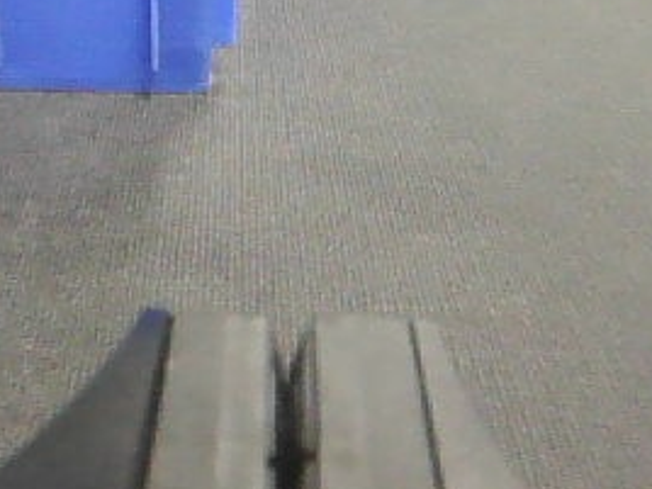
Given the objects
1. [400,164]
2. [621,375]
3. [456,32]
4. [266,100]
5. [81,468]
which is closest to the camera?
[81,468]

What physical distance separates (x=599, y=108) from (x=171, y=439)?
0.464m

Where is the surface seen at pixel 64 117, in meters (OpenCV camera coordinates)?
(-0.106, -0.051, 0.481)

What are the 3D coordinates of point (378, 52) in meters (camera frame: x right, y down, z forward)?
(0.025, -0.092, 0.571)

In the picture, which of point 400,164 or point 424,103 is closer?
point 400,164

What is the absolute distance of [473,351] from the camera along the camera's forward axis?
0.361m

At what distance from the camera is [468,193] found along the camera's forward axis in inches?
17.75

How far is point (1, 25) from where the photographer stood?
48.4 cm

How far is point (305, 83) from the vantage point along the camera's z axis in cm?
53.0

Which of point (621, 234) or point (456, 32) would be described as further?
point (456, 32)

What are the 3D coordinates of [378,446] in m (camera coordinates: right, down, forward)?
(0.004, 0.015, 0.093)

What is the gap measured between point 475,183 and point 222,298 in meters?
0.127

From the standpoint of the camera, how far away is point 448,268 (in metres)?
0.401

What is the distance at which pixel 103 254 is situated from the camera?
393 millimetres

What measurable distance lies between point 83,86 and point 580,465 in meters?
0.279

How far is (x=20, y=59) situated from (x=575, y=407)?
0.276 metres

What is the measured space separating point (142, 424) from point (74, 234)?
0.318 meters

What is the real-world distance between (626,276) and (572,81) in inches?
6.87

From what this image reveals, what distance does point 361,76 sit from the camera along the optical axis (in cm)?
54.4

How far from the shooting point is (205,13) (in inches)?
19.39

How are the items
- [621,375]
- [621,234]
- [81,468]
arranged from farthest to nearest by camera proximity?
[621,234], [621,375], [81,468]

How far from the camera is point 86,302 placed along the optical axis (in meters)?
0.368

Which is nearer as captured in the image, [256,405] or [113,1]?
[256,405]
